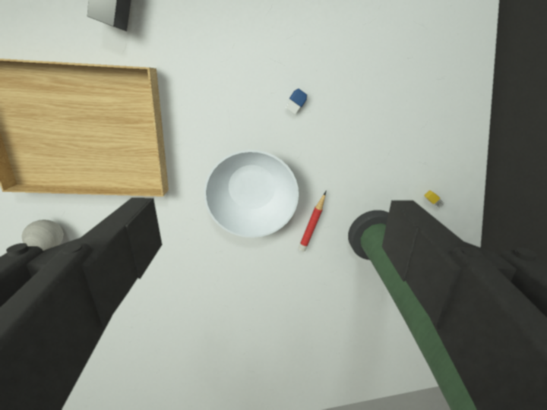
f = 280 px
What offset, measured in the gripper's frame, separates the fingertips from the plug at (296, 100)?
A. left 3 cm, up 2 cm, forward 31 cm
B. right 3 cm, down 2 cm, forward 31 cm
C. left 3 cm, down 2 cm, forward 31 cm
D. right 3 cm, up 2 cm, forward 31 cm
D.

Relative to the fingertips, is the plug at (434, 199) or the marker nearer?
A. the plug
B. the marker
B.

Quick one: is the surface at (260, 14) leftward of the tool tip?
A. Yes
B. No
A.

